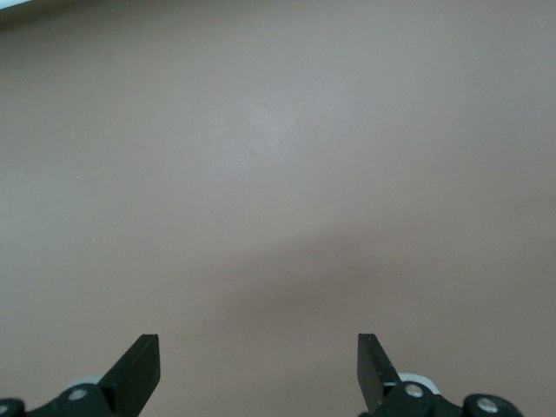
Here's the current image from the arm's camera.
[INFO] the spot at pixel x=504, y=111 depth from viewpoint (cm): 54.2
[INFO] the spot at pixel x=97, y=371 depth value (cm): 60.5
[INFO] the spot at pixel x=506, y=380 camera range (cm): 59.1
[INFO] the spot at pixel x=467, y=219 camera depth (cm): 56.3
[INFO] the spot at pixel x=287, y=337 camera depth (cm): 59.1
[INFO] real distance the spot at pixel x=506, y=380 to the spot at pixel x=504, y=111 (cm): 46.6
